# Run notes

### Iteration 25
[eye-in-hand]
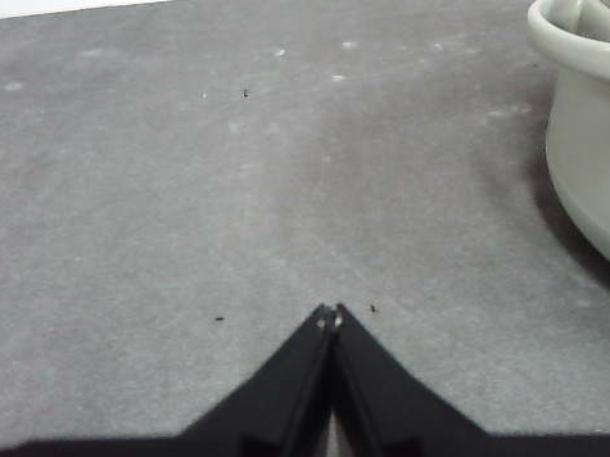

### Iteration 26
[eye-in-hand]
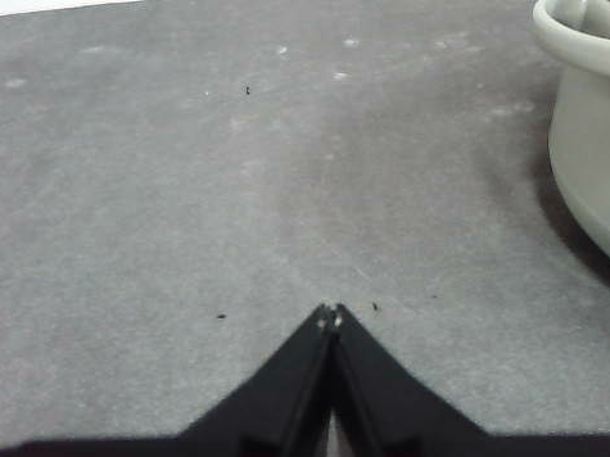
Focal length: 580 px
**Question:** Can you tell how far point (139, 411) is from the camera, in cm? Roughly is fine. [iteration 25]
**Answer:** 24 centimeters

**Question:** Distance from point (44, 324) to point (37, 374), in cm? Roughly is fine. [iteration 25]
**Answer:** 3 centimeters

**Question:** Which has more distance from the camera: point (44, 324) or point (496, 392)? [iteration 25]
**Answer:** point (44, 324)

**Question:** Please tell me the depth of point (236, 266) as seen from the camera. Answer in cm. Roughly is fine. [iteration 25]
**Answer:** 30 centimeters

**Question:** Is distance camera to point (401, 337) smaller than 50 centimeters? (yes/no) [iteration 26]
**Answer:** yes

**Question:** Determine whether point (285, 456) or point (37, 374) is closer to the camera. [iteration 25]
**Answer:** point (285, 456)

